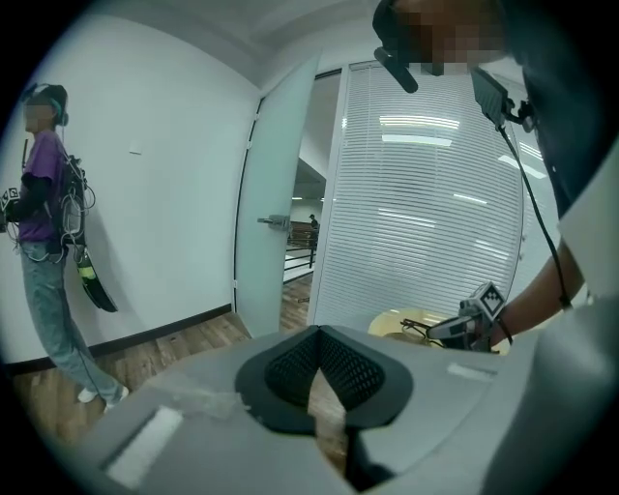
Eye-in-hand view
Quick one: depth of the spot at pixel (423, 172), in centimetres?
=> 59.6 cm
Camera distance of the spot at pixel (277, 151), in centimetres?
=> 74.1 cm
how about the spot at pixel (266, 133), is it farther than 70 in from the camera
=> nope
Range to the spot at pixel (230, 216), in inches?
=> 49.7 in
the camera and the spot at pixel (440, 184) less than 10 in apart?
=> nope
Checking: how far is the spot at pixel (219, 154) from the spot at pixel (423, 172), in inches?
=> 59.2 in
